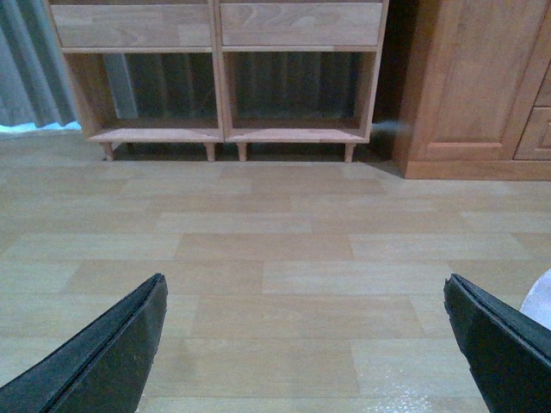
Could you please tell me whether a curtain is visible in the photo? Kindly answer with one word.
Yes
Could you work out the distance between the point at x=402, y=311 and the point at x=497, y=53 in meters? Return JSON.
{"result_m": 0.882}
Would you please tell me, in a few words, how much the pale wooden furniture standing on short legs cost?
The photo can't tell us that.
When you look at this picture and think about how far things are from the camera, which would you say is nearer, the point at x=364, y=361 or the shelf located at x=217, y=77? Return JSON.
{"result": "point at x=364, y=361"}
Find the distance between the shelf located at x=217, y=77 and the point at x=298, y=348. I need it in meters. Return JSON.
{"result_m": 1.009}
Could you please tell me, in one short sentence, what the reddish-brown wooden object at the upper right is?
It is a wooden cabinet.
